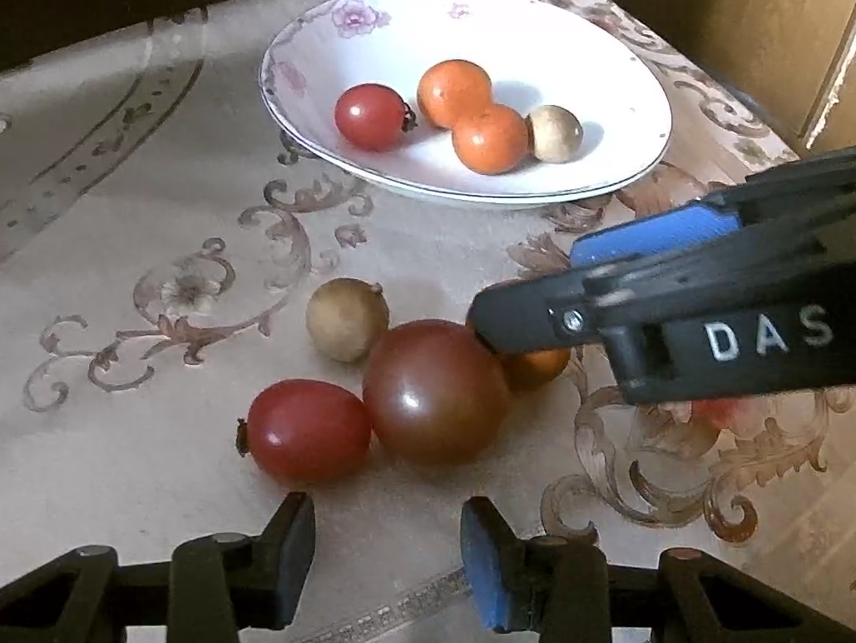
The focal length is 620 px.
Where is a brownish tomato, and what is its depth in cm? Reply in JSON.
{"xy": [434, 390], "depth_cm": 15.9}
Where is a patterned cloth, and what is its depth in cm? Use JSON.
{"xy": [18, 318], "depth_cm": 20.5}
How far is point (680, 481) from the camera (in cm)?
18.5
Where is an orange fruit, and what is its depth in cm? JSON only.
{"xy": [453, 89], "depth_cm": 24.2}
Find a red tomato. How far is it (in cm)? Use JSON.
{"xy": [305, 431], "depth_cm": 16.5}
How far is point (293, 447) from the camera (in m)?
0.164
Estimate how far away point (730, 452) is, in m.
0.190
